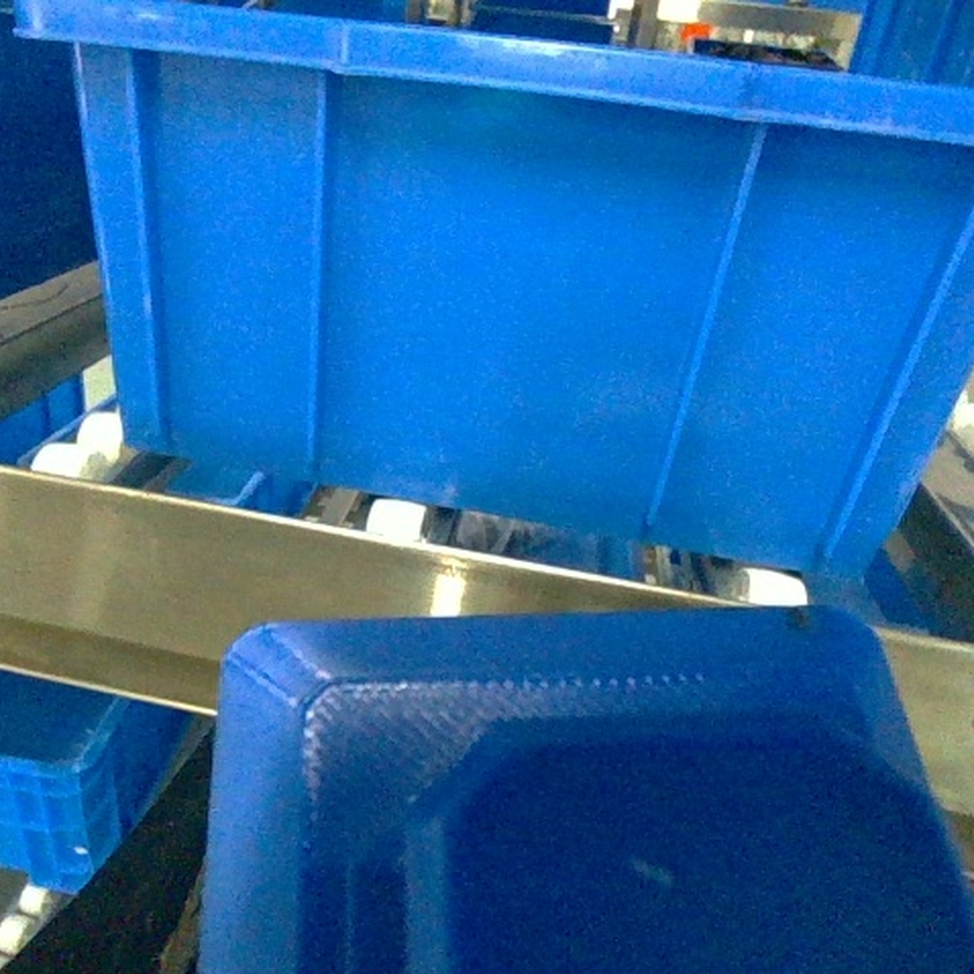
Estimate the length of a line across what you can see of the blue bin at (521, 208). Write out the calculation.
Physical size ≈ 16.2 cm
Opposite edges: (486, 511), (541, 41)
Size in the image = √((541 - 486)² + (511 - 41)²) = 473 px
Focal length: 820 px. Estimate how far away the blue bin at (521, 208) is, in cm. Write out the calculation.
Distance from the camera = focal length · physical size / size in the image = 820 · 16.2 / 473 = 28.1 cm
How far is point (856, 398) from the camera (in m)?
0.28
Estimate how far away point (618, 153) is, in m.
0.25
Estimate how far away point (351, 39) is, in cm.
24.1
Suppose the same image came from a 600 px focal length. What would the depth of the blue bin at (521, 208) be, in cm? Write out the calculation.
Distance from the camera = focal length · physical size / size in the image = 600 · 16.2 / 473 = 20.5 cm
